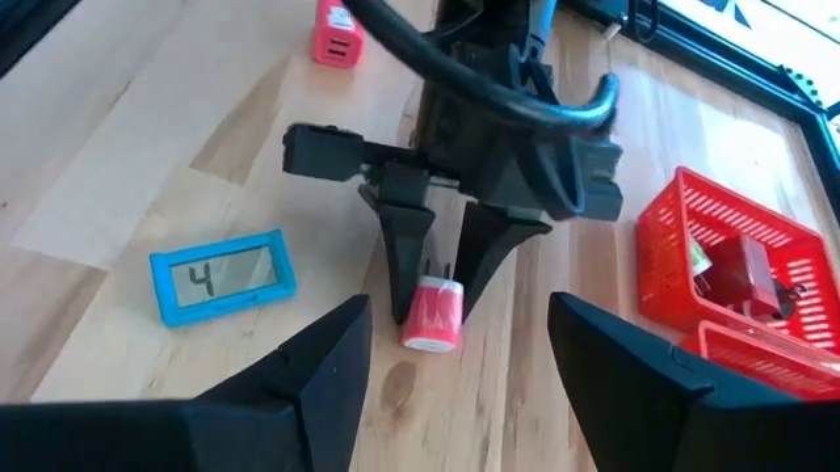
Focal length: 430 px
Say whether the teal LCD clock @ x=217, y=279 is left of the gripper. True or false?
True.
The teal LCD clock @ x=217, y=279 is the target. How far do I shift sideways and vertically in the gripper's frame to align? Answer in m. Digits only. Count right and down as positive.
[-0.12, 0.04]
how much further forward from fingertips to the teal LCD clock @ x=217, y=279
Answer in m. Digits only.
0.09
